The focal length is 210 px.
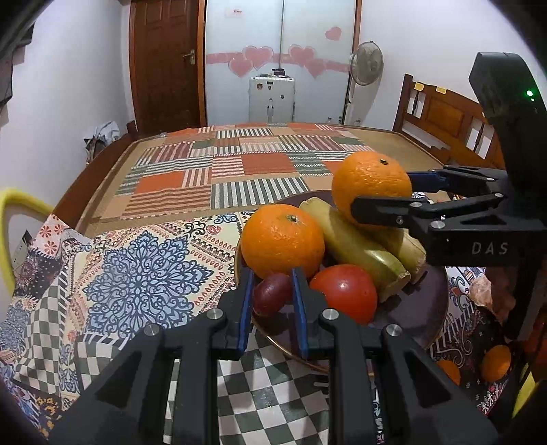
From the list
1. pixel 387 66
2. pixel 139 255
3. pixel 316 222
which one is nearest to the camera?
pixel 316 222

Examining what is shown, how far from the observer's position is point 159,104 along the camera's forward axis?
1.968 m

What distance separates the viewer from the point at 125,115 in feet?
6.032

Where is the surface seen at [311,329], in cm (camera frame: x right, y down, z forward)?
(1.3, 3.9, 6.8)

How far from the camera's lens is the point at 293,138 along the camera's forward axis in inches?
38.13

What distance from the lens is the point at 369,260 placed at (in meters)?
0.140

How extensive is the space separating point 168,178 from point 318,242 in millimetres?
666

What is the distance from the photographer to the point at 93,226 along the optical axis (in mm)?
460

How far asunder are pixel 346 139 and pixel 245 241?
1100 millimetres

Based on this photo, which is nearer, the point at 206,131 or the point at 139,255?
the point at 139,255

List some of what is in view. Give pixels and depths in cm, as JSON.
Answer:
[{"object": "small dark red fruit", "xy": [272, 296], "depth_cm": 10.4}, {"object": "striped patchwork mat", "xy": [219, 171], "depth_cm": 69.4}, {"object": "patterned cloth", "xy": [137, 270], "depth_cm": 17.2}, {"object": "red tomato", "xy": [344, 298], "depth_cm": 10.8}, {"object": "dark plate", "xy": [417, 318], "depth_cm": 12.6}]

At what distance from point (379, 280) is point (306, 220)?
0.069 m

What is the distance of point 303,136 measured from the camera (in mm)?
1003

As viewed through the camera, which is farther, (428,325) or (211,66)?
(211,66)

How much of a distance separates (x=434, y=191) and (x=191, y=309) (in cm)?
23.0

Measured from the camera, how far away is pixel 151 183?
0.630 metres

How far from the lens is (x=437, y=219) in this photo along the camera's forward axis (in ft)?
0.269

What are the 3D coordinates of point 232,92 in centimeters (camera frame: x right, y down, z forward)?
(-39.0, -119.5, 167.4)
